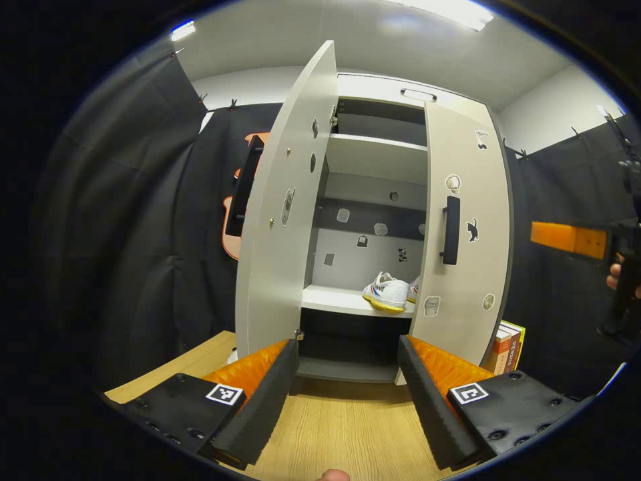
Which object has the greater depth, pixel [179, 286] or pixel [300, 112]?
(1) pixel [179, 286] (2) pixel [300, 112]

(1) pixel [179, 286]

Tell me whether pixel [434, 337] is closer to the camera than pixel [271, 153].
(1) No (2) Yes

(1) No

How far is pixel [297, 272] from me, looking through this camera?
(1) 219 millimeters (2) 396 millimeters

(2) 396 millimeters

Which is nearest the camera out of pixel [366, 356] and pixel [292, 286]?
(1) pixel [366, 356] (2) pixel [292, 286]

(2) pixel [292, 286]

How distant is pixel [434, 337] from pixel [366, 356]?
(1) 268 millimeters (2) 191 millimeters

(1) 268 millimeters

